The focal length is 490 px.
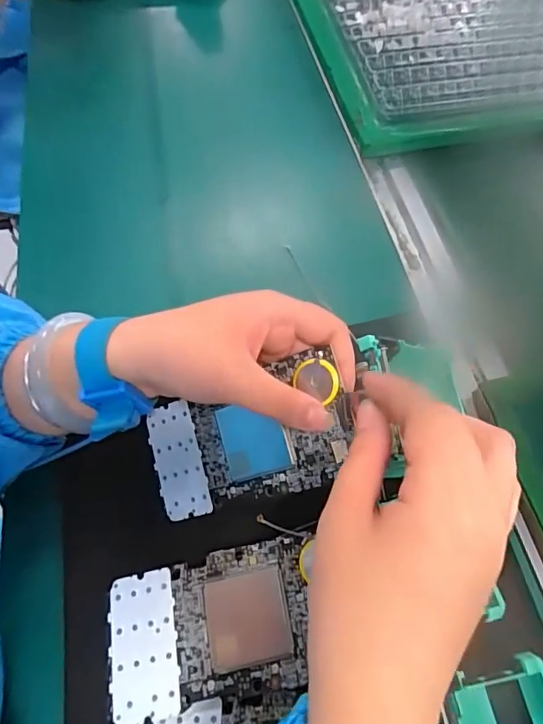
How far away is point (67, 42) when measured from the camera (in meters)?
0.61

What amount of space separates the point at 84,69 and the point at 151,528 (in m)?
0.60

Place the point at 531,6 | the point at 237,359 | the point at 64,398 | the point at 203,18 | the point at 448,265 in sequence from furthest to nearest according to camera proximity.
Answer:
1. the point at 203,18
2. the point at 531,6
3. the point at 448,265
4. the point at 64,398
5. the point at 237,359

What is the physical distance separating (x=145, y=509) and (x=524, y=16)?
62.1cm

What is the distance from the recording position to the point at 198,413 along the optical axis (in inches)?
11.11

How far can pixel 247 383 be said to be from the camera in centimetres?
23.3

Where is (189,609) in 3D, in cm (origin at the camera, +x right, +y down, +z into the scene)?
(-4.2, 12.8, 26.7)

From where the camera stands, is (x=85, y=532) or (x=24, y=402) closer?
(x=24, y=402)

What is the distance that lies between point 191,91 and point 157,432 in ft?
1.84

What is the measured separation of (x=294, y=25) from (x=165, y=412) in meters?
0.51

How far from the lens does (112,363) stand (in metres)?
0.25

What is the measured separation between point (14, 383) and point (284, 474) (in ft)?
0.51

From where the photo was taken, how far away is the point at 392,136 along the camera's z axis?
0.43 m

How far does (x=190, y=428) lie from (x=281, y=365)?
70mm

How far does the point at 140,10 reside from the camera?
0.59 m

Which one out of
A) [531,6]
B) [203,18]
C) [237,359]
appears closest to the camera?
[237,359]

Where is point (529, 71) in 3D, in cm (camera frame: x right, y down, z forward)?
(26.2, -29.4, 45.7)

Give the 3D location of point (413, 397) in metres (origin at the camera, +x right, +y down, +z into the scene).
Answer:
(0.057, 0.013, 0.189)

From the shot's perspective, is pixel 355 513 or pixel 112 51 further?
pixel 112 51

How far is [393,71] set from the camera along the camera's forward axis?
1.512 feet

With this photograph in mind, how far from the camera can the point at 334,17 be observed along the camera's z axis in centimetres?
52.7

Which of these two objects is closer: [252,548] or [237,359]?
[237,359]

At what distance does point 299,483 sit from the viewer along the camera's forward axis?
0.825ft
